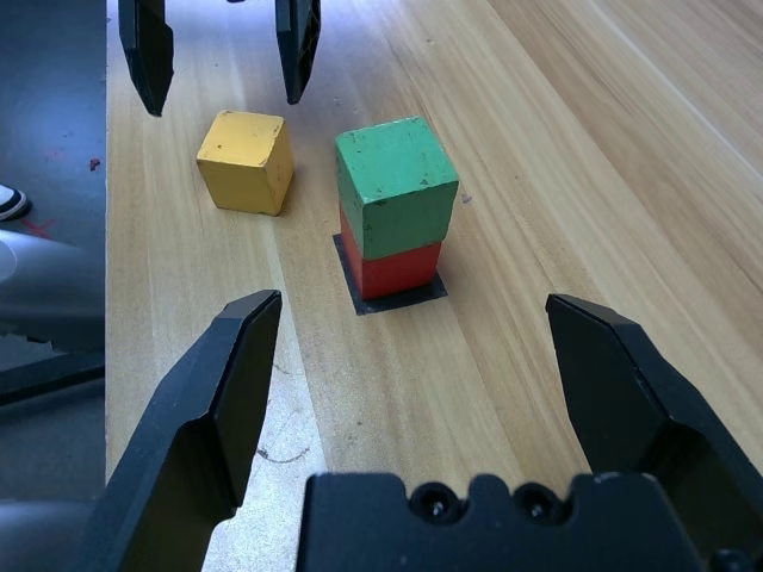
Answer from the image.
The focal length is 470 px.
Toward the red block at pixel [390, 274], the green block at pixel [396, 173] must move in the image in this vertical direction: down.
Carrying the yellow block at pixel [244, 161] to the red block at pixel [390, 274] means a horizontal move to the right in the frame.
To place the green block at pixel [396, 173] at the yellow block at pixel [244, 161], the robot would have to move it horizontally to the left in the image.
Vertical direction of the yellow block at pixel [244, 161] from the red block at pixel [390, 274] in the frame: up
